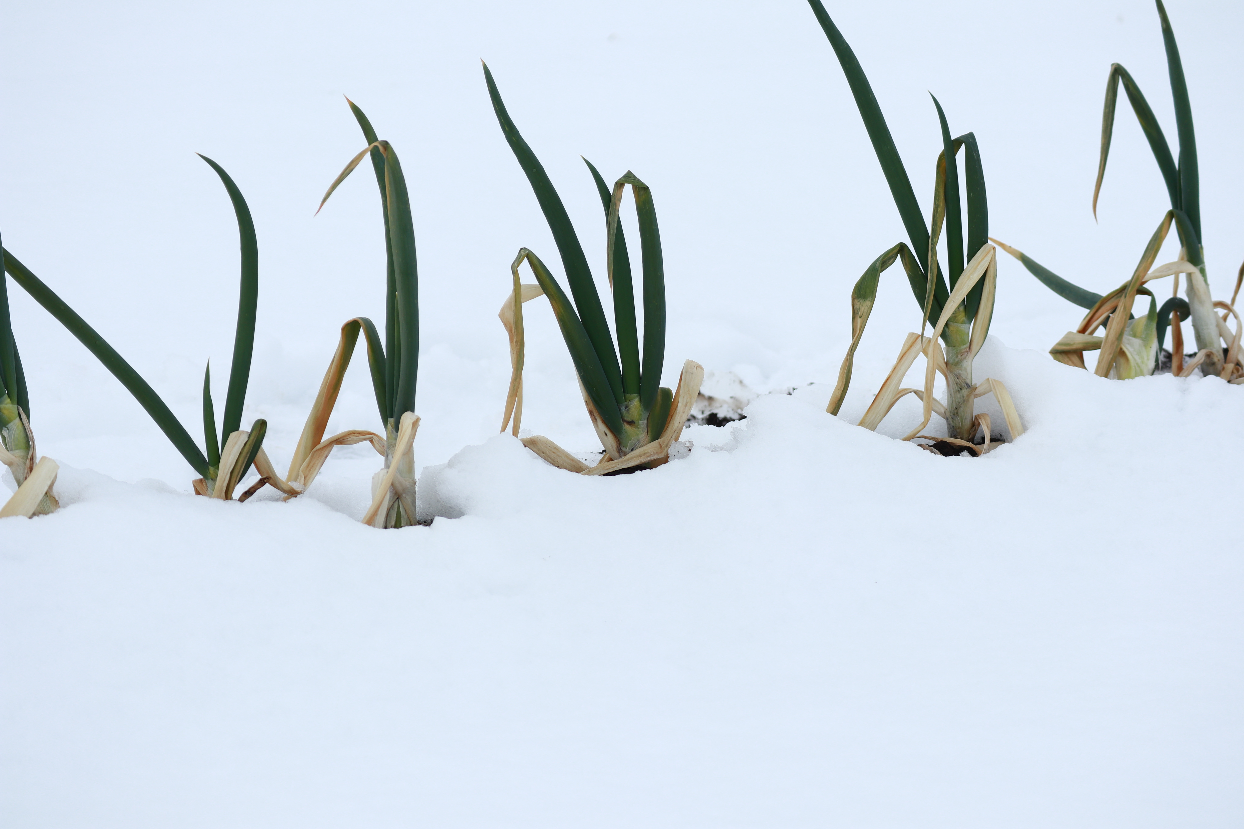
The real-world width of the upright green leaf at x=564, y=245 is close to 1.5 centimeters.
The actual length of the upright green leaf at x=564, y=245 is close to 27.2 centimeters.
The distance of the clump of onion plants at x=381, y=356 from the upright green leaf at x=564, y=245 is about 16.3 centimeters.
